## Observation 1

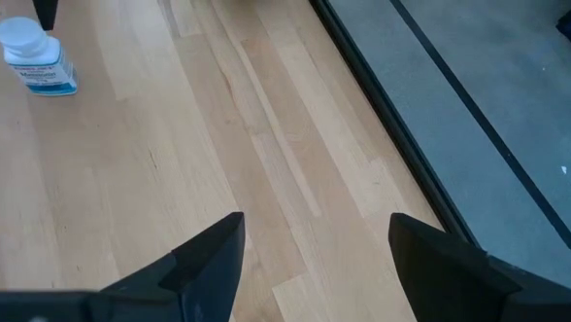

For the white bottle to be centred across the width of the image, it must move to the right.
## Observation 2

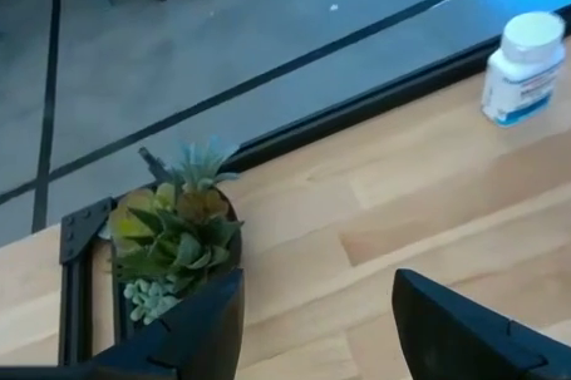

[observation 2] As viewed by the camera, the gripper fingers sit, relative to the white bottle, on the left.
